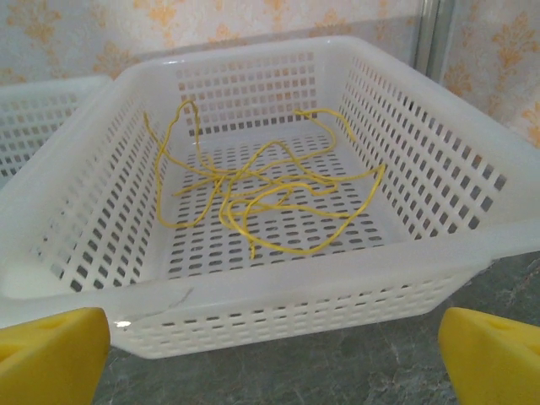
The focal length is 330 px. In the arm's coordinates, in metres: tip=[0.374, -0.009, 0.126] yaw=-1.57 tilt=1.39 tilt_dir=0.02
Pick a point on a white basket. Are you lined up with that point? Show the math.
White basket: at (81, 229)
Spot straight below the gripper: below the picture
Gap right in the picture ≈ -0.117 m
Gap up in the picture ≈ 0.090 m
Picture right, in the arm's axes = (cos(yaw), sin(yaw)) = (cos(-1.57), sin(-1.57)) = (0.001, -1.000)
Picture up, in the arm's axes = (-sin(yaw), cos(yaw)) = (1.000, 0.001)
Move = gap right × picture right + gap up × picture up = -0.117 × (0.001, -1.000) + 0.090 × (1.000, 0.001) = (0.090, 0.117) m
Goal = tip + move = (0.374, -0.009) + (0.090, 0.117) = (0.464, 0.108) m
Length of the move = √(0.090² + 0.117²) = 0.148 m
Lined up (within 0.02 m)? 0.148 ≥ 0.02, so no
